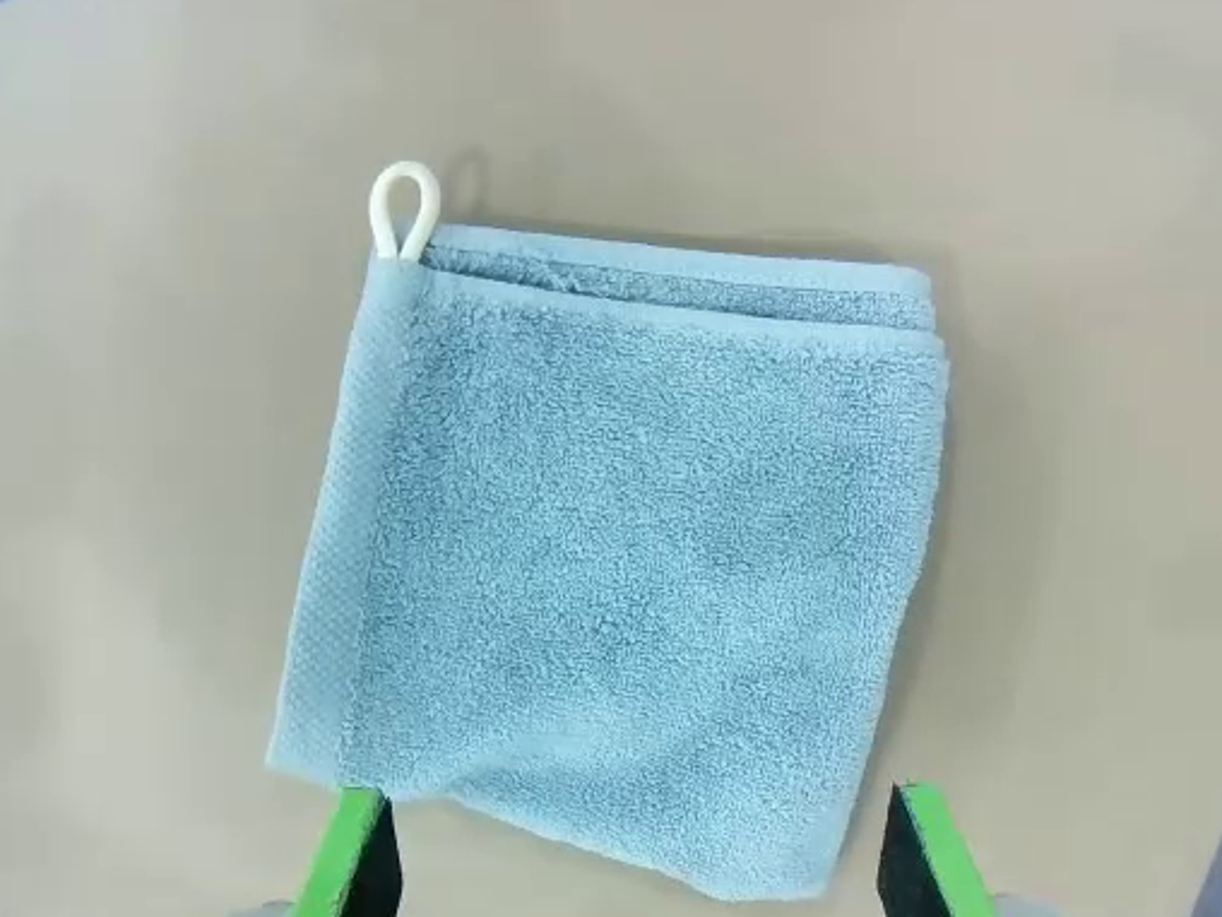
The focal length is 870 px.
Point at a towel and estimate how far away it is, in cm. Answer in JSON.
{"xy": [621, 530], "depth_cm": 24.2}
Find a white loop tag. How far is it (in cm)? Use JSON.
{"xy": [407, 169], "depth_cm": 23.9}
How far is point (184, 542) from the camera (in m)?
0.30
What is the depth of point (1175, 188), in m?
0.20
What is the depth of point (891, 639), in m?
0.22
